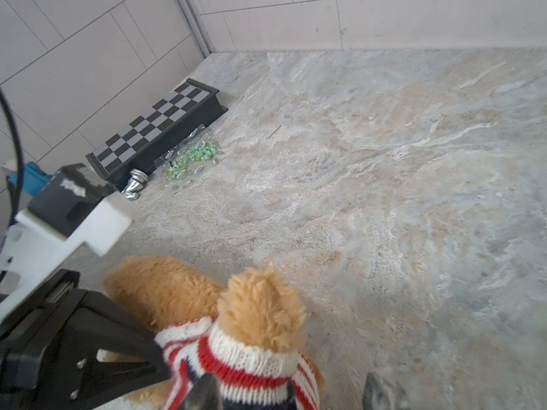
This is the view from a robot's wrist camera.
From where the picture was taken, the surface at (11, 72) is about 57.0cm away.
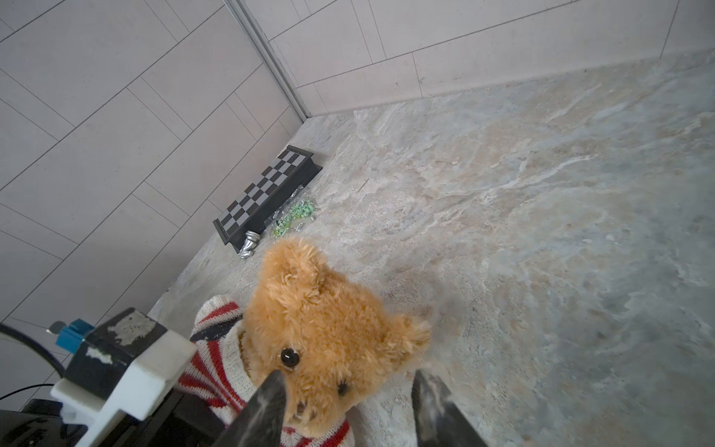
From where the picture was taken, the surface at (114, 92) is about 52.3cm away.
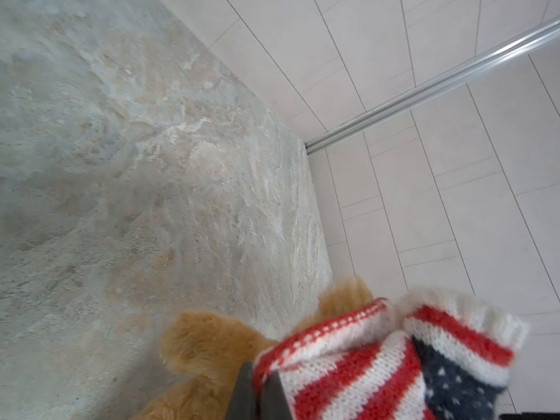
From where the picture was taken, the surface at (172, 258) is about 29.7cm away.
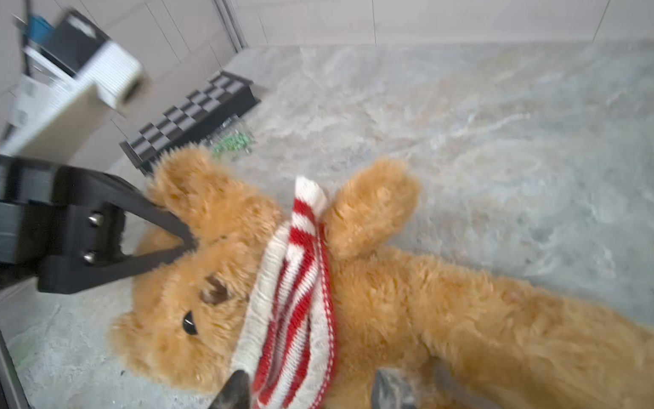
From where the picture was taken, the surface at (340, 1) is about 59.5cm away.
